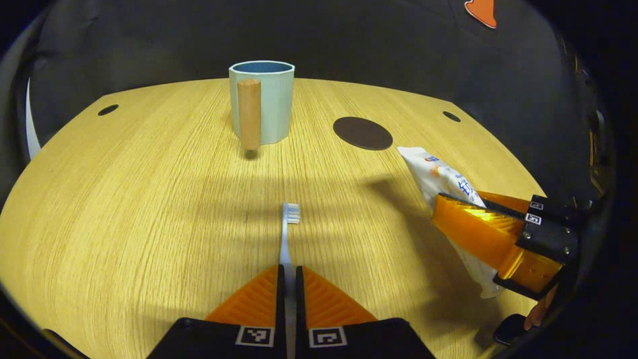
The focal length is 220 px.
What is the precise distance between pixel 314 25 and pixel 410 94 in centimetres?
33.4

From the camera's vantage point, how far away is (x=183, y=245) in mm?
152

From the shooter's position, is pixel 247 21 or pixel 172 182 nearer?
pixel 172 182

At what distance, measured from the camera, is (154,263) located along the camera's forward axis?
0.13 m

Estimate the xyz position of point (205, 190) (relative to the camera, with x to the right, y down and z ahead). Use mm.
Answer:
(-116, 14, 199)

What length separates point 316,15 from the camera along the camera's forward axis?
334 millimetres

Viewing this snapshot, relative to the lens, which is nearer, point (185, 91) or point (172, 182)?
point (172, 182)

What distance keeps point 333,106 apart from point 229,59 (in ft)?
0.92

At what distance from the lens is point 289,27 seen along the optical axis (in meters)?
0.35

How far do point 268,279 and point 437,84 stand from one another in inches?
27.57

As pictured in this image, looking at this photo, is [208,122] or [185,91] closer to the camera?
[208,122]

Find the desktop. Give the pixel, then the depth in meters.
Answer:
(124, 213), 0.154 meters

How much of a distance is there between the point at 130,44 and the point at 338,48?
1.699 ft

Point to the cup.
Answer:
(267, 102)

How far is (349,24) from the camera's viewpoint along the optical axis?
362mm

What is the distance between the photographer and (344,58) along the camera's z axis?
0.44m

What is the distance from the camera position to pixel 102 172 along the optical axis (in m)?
0.18

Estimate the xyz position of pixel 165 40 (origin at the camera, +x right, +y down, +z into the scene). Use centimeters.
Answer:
(-32.9, -36.7, 29.3)

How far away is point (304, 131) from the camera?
30.3 centimetres
